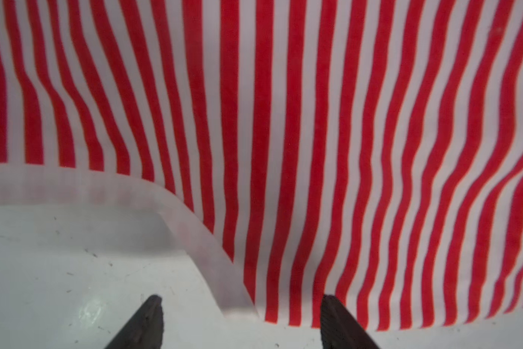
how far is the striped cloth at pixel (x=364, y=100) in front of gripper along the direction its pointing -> Approx. 1.1 inches.
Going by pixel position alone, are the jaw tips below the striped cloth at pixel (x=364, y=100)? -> Yes.
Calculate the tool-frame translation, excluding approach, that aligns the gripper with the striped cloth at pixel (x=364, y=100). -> Right 1.7 inches, then up 2.6 inches.
